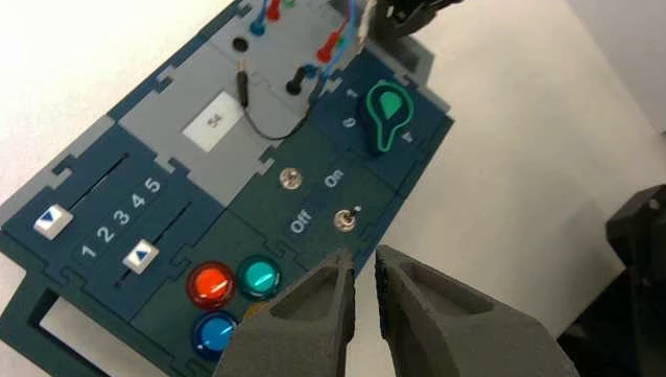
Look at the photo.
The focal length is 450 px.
- the surface at 640,180 depth estimate (inches): 23.7
- range to the surface at 79,123 (inches): 13.9
- nearer item, the surface at 339,78 vs the surface at 203,348: surface at 203,348
- distance from the surface at 203,348 to the surface at 171,376 (inches): 1.0
- real distance the surface at 640,180 to the surface at 79,123 (inches): 26.0
- the surface at 339,78 → the surface at 239,18 length (inches): 3.9
- the surface at 171,376 depth value (inches): 11.4
